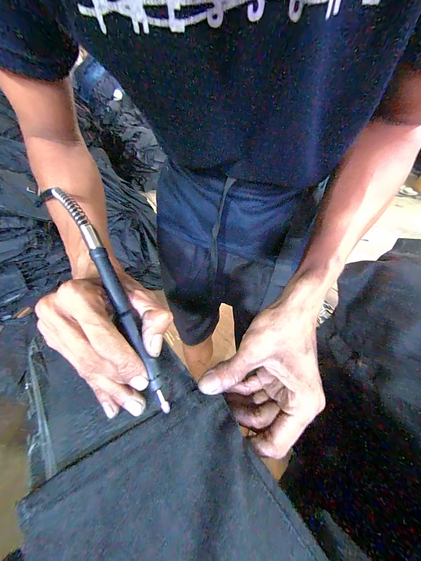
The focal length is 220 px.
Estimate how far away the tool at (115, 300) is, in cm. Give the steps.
Edge pixels: (44, 190), (169, 409)
Real span parallel to the image plane: about 21.6 cm
Apparent span = sqrt((169 - 44)^2 + (409 - 190)^2) = 252 px
Distance from the camera = focal length * real span / apparent span = 220 * 21.6 / 252 = 18.9 cm
